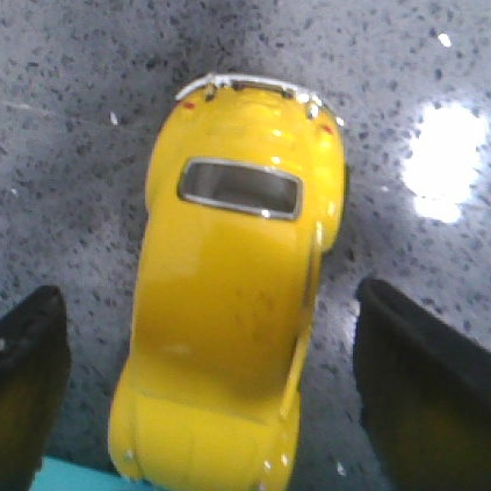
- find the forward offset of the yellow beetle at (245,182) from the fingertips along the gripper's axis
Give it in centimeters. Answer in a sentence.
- The forward offset of the yellow beetle from the gripper's fingertips along the gripper's axis is 1.0 centimetres.
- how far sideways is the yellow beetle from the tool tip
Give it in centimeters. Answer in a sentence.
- The horizontal offset in the image from the tool tip to the yellow beetle is 0.8 centimetres right.
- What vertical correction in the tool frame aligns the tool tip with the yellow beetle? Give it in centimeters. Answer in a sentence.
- In tool coordinates, the vertical delta from the gripper's pointing axis to the yellow beetle is 3.3 centimetres up.
